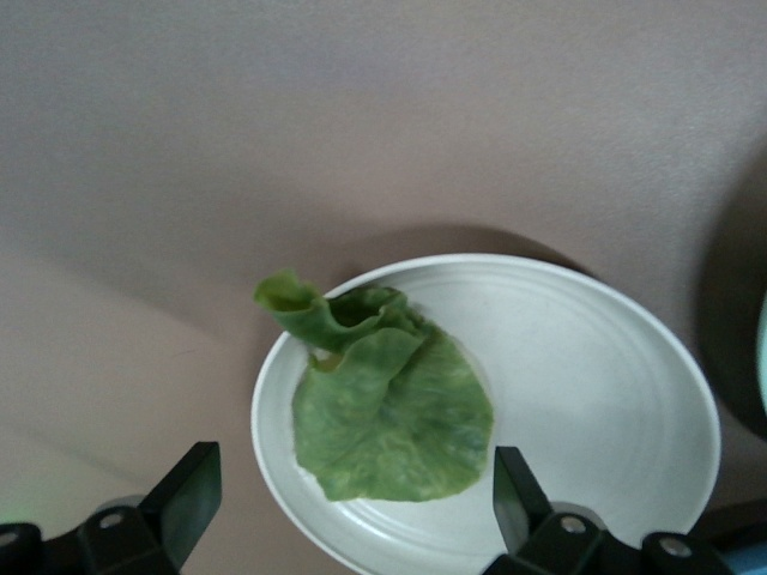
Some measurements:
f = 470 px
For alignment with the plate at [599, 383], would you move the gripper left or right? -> I'm going with right.
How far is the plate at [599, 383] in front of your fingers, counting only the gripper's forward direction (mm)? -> I'd say 36 mm.
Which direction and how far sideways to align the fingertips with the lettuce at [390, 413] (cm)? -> Just about 1.2 cm to the right.
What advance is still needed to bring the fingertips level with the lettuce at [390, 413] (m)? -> 0.050 m ahead.
